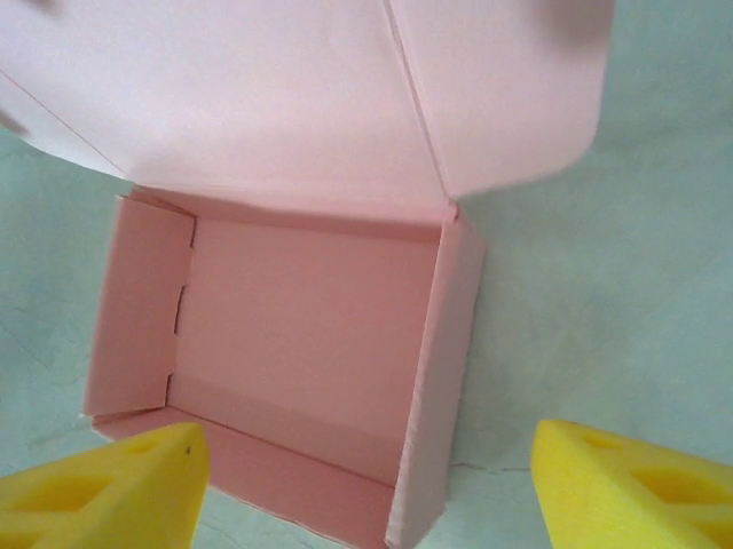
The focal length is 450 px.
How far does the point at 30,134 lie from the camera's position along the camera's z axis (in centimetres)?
17.5

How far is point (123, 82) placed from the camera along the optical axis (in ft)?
0.404

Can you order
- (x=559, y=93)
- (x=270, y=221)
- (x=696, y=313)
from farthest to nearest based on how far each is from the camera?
(x=270, y=221) → (x=696, y=313) → (x=559, y=93)

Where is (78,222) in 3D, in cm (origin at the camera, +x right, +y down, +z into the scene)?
(-17.5, -3.3, 27.6)

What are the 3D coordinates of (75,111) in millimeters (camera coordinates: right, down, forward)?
(-94, -54, 146)

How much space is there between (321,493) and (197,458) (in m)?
0.091

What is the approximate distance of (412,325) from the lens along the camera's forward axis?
0.594ft

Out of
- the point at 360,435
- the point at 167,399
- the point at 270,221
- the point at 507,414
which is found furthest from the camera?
the point at 167,399

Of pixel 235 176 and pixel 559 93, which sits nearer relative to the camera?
pixel 559 93

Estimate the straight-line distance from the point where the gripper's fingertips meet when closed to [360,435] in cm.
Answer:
9.8

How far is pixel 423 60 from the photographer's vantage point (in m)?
0.085

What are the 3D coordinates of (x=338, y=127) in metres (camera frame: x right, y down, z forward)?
(-0.006, -0.038, 0.114)

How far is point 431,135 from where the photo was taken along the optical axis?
107 millimetres

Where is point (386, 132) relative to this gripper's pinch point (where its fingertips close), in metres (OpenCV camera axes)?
(0.005, -0.071, 0.018)

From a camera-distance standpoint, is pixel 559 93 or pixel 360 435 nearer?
pixel 559 93

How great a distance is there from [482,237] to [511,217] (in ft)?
0.043

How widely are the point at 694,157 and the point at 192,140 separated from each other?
16.3 centimetres

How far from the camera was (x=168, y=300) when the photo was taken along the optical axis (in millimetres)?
224

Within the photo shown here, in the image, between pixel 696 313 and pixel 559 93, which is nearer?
pixel 559 93

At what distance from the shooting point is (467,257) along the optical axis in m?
0.150

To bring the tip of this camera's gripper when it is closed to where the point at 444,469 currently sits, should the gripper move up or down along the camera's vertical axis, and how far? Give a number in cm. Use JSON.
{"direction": "down", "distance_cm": 3.6}

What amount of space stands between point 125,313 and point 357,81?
162 mm

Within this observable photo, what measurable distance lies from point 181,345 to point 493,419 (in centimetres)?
15.7

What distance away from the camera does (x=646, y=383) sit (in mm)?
146

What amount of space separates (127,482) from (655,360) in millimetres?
153

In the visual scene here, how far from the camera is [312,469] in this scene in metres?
0.185

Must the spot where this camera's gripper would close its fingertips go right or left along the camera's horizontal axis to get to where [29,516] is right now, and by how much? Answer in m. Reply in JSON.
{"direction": "left", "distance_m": 0.046}
